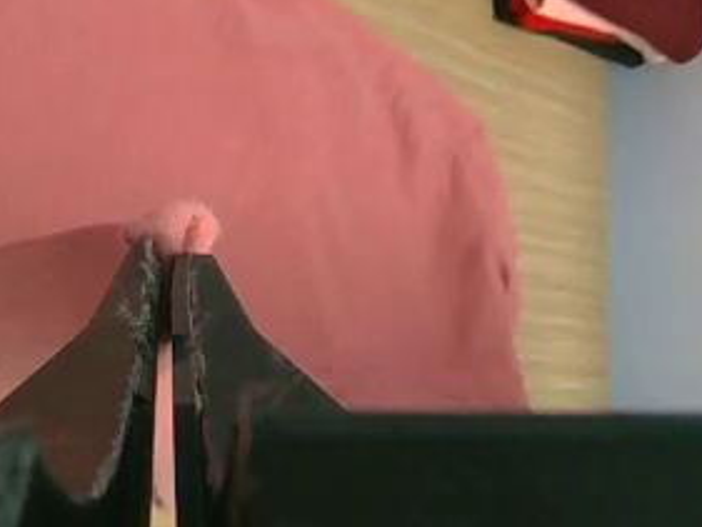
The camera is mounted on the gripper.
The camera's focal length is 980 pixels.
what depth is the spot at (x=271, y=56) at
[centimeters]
Relative to the camera, the spot at (x=271, y=56) sits at a depth of 60.5 centimeters.
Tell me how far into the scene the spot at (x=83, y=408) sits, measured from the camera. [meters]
The range from the camera to the spot at (x=83, y=408) is 0.084 meters.
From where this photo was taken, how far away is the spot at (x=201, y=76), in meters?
The spot at (x=201, y=76) appears at a camera distance of 0.559 meters.
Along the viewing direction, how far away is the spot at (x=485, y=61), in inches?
The distance from the camera to the spot at (x=485, y=61) is 31.2 inches.
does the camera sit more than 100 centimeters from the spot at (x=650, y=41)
No.
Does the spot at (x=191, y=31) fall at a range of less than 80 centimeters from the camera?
Yes.
